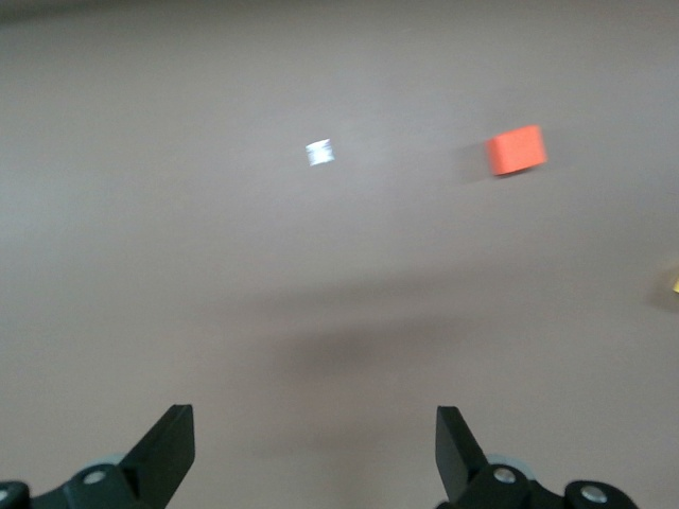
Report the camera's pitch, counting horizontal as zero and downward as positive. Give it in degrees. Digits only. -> 83
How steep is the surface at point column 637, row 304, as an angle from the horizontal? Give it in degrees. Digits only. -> 0
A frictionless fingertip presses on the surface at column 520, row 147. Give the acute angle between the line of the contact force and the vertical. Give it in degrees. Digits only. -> 2
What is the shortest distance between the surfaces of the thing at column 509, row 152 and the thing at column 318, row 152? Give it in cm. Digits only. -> 20.3
